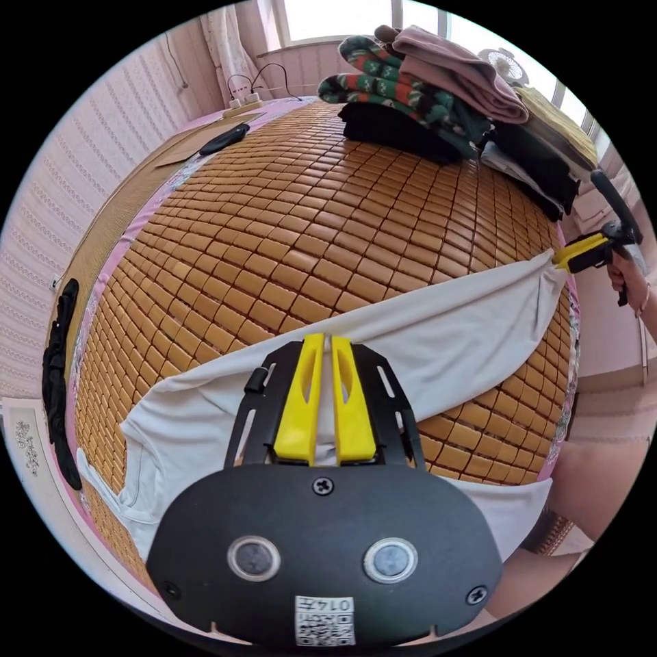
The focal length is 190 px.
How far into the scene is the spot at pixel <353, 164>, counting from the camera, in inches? About 10 in.
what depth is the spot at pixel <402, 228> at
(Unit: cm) Somewhere near 21 cm.
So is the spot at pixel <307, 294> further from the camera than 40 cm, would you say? no
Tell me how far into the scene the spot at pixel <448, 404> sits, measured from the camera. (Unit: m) Roughly 0.16 m.
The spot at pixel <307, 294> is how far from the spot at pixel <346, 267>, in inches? Somewhere around 2 in.
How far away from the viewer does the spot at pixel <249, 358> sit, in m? Its depth is about 0.18 m.
